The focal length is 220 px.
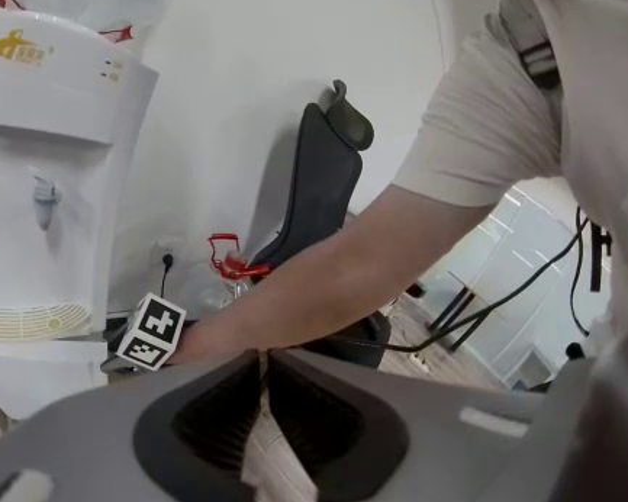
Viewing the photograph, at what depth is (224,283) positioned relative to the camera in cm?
53.7

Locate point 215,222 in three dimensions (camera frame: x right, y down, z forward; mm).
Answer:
(-321, -95, 666)

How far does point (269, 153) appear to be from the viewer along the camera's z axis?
2.203ft

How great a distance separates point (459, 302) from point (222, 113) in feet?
10.07

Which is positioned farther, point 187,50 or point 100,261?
point 187,50

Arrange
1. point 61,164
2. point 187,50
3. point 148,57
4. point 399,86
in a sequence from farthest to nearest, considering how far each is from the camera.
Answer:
1. point 399,86
2. point 187,50
3. point 148,57
4. point 61,164

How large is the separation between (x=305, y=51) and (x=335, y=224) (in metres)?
0.65

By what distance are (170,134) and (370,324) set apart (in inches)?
33.95

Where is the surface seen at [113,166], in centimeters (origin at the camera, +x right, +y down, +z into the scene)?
(-22.4, -10.1, 17.4)

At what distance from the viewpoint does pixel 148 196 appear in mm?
458

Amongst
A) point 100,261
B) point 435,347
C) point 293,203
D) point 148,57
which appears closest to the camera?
point 100,261

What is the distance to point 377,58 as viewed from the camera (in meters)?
0.77

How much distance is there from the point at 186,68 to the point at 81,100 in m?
0.38

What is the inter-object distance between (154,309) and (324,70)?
0.84m

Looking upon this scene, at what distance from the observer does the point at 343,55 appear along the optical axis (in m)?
0.65

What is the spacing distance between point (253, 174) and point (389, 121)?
2.789 ft

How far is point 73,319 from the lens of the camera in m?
0.21

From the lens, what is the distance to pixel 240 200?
692mm

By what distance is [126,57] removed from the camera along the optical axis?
11.8 centimetres

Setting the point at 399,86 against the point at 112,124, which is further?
the point at 399,86

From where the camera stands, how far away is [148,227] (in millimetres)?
501

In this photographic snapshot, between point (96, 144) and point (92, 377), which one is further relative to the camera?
point (92, 377)

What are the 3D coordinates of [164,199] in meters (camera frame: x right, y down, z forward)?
(-0.402, -0.144, 0.498)
